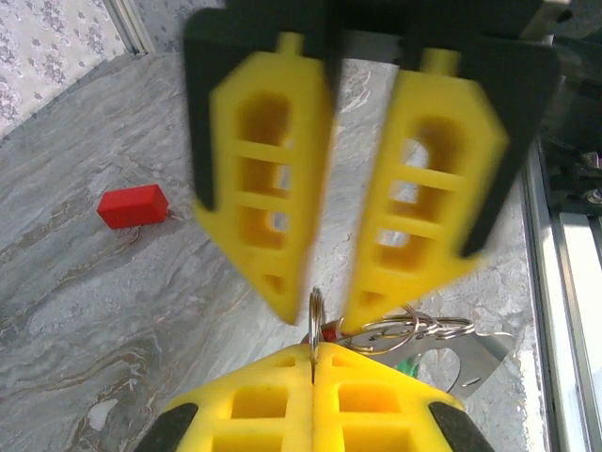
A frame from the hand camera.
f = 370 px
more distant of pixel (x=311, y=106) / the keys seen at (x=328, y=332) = The keys seen at (x=328, y=332).
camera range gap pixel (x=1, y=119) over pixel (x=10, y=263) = 19 centimetres.
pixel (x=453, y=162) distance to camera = 7 centimetres.
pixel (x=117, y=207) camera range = 37 centimetres.
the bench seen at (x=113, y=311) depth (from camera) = 32 centimetres.
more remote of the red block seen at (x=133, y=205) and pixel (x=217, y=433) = The red block seen at (x=133, y=205).
